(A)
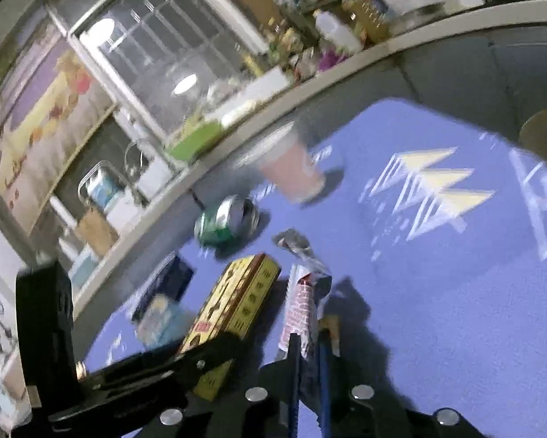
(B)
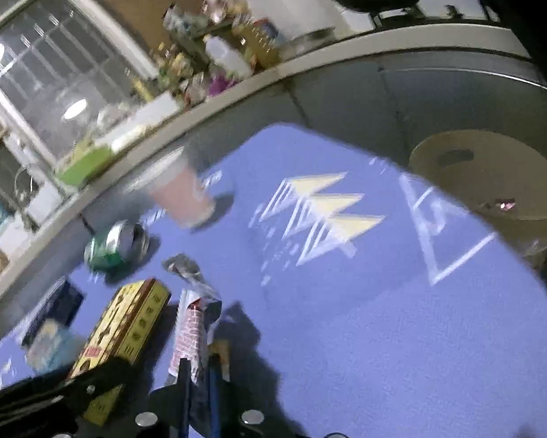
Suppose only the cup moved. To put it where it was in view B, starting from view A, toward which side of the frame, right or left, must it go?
left
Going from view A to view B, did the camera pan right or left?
right
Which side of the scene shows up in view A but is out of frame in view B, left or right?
left
